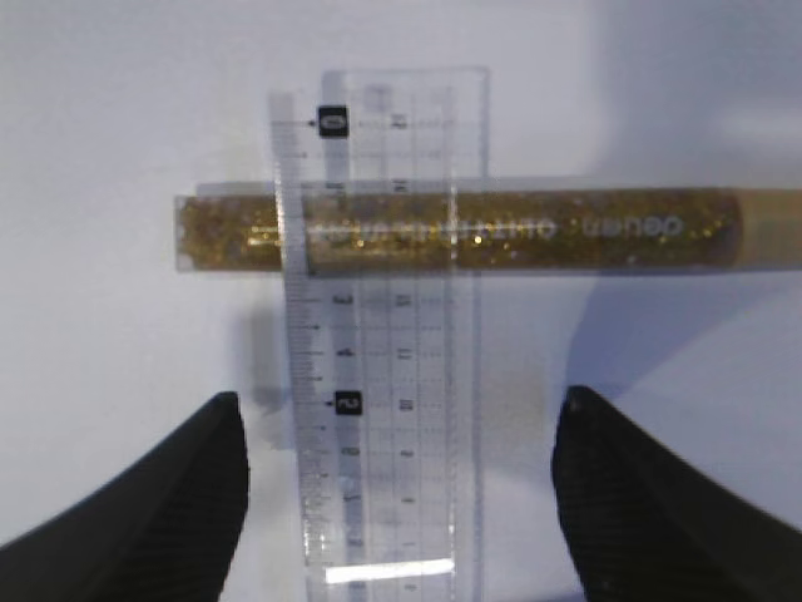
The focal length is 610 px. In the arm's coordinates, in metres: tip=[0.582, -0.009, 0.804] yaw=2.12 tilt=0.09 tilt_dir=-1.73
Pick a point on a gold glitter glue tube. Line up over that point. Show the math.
Gold glitter glue tube: at (501, 228)
Spot straight below the gripper: (397, 406)
Gap right in the image ≈ 0.017 m
Gap up in the image ≈ 0.036 m
Image right, in the arm's axes = (cos(yaw), sin(yaw)) = (cos(2.12), sin(2.12)) = (-0.522, 0.853)
Image up, in the arm's axes = (-sin(yaw), cos(yaw)) = (-0.853, -0.522)
Move = gap right × image right + gap up × image up = 0.017 × (-0.522, 0.853) + 0.036 × (-0.853, -0.522) = (-0.040, -0.004) m
New position = tip + move = (0.582, -0.009) + (-0.040, -0.004) = (0.542, -0.013) m
Distance to move = √((-0.040)² + (-0.004)²) = 0.040 m
Lined up before moving (within 0.02 m)? 0.040 ≥ 0.02, so no
